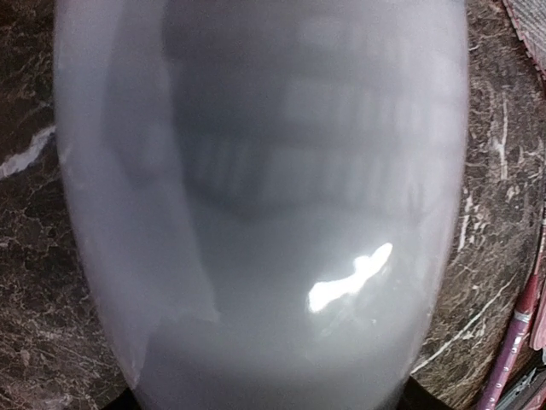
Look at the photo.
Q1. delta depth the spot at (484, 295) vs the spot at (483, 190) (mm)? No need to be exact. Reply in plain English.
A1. Taking the spot at (483, 190) as the reference, the spot at (484, 295) is farther away by 29 mm.

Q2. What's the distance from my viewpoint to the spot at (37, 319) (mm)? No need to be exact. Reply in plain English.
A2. In camera coordinates, the spot at (37, 319) has a depth of 104 mm.

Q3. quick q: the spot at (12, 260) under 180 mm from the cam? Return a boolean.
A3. true

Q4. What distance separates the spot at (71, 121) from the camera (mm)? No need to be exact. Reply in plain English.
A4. Relative to the camera, the spot at (71, 121) sits at a depth of 94 mm.

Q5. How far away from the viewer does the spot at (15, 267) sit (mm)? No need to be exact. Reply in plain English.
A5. The depth of the spot at (15, 267) is 98 mm.

